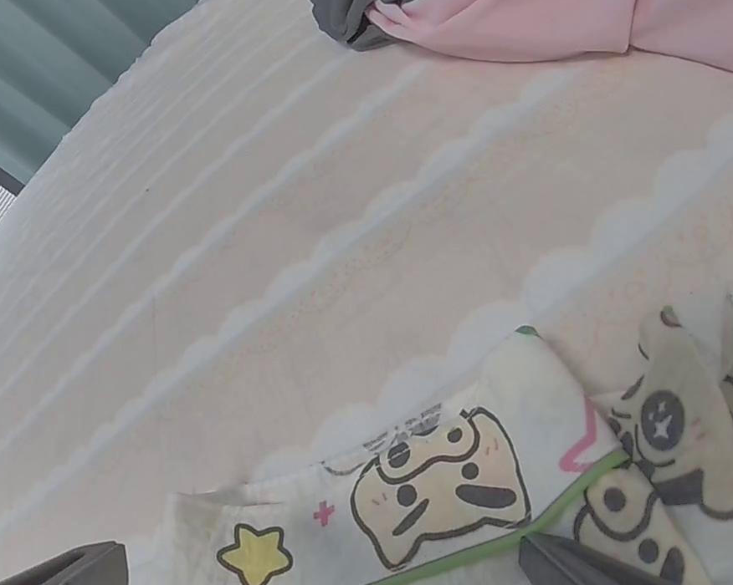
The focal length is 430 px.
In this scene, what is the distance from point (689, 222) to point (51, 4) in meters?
1.587

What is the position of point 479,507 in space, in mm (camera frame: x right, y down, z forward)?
(30, 54, 101)

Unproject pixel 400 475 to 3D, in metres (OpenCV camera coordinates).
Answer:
(0.010, 0.051, 0.116)

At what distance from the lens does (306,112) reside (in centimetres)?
26.9

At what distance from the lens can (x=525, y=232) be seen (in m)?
0.148

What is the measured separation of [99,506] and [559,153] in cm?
26.7

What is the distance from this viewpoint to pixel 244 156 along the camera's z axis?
0.281 metres

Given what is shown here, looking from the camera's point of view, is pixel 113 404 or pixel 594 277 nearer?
pixel 594 277

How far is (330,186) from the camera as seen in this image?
21.4 centimetres

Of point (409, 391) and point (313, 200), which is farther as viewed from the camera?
point (313, 200)

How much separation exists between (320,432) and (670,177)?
149 mm

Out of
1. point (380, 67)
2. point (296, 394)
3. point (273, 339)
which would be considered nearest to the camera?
point (296, 394)

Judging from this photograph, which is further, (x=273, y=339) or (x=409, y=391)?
(x=273, y=339)

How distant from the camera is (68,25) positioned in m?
1.028

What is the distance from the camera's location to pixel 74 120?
1.215m

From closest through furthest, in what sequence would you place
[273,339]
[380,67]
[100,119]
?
[273,339] → [380,67] → [100,119]

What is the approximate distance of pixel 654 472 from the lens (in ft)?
0.281

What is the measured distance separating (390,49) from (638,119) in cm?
16.8

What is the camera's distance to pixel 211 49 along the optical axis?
50.8 cm

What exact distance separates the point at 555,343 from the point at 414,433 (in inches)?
1.95

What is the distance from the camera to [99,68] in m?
1.155

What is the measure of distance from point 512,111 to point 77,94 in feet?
4.991

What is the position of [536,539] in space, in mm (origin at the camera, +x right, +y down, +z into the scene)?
(39, 53, 83)
